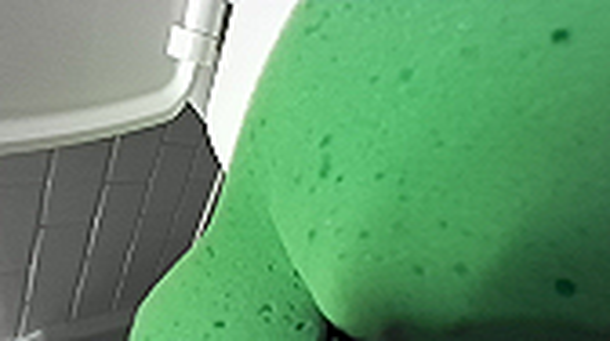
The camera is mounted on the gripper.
Along the camera's viewing axis, the spot at <139, 165> is 57.8 cm out.
The z-distance from the camera to the spot at <190, 121> is 61.0 cm.
The real-world distance between the spot at <78, 244> and the spot at <92, 190> is approximately 11.2 cm.
Going straight from the spot at <63, 288> to the spot at <139, 165> covers 27.4 cm.
Of the spot at <27, 208> and the spot at <186, 161>, the camera is farther from the spot at <186, 161>.
The spot at <92, 190> sits 53.8 cm from the camera.
From where the picture was taken, the spot at <78, 244> is about 56.6 cm away.
Measured from the camera, the spot at <63, 288> is 58.6 cm away.
